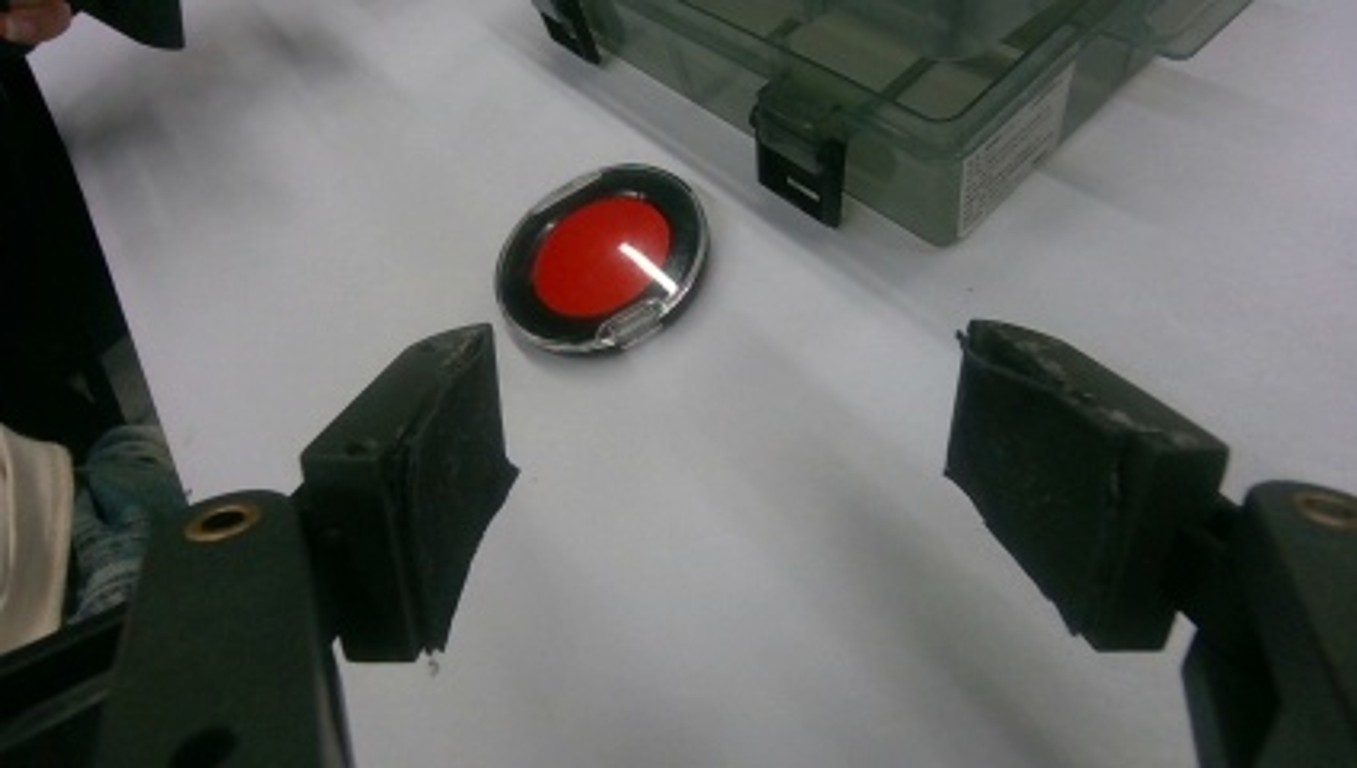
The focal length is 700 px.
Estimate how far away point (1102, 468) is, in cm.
7.3
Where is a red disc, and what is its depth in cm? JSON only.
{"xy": [606, 248], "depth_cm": 19.2}
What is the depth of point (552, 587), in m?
0.156
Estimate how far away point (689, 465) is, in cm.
16.0
